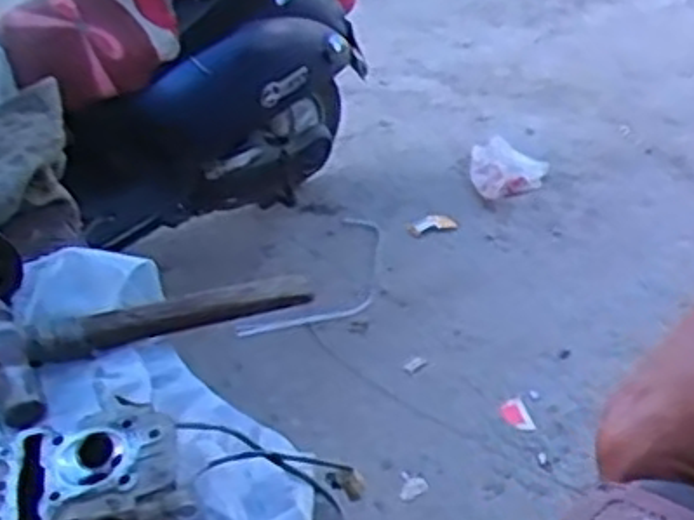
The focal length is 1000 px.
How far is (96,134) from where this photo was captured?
159.2 cm

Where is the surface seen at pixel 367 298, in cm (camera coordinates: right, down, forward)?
(4.0, 7.4, 192.8)

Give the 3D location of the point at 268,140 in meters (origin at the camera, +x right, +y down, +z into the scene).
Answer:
(-0.146, -0.224, 1.880)

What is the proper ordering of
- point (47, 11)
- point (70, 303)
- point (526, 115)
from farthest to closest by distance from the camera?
point (526, 115) → point (47, 11) → point (70, 303)

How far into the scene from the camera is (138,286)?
2.920 ft

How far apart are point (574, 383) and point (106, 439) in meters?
1.183

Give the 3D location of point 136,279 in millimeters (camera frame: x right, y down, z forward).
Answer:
(-184, 17, 888)

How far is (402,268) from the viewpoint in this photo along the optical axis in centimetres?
200.3

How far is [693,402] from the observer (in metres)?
0.282

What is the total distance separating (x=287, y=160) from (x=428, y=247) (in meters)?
0.342

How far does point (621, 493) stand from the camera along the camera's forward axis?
27.3 cm

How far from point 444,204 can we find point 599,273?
0.366 m

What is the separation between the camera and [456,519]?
5.031 ft

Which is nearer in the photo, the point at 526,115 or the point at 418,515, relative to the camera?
the point at 418,515

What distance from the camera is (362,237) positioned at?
2.051 meters

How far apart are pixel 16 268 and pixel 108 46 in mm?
739

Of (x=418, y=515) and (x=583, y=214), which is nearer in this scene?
(x=418, y=515)

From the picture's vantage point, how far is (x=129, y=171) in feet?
5.492

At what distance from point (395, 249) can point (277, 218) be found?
0.824ft

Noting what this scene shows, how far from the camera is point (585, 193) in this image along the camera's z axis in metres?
2.235

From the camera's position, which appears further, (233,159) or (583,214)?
(583,214)

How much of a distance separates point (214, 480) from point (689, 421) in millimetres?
474

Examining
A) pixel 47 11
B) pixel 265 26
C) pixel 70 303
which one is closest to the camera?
pixel 70 303
